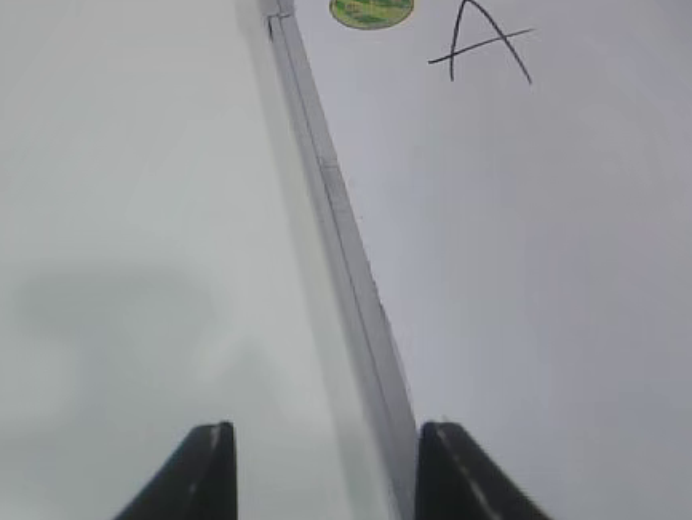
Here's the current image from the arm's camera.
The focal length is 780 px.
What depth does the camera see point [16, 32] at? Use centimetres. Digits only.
41.3
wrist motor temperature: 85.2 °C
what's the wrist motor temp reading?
85.2 °C
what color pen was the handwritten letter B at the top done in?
It's an A, not a B; dark ink.
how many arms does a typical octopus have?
Eight
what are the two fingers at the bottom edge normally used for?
They're used to grip and hold objects.
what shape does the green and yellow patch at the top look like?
It looks oval, with its top cut off by the image edge.
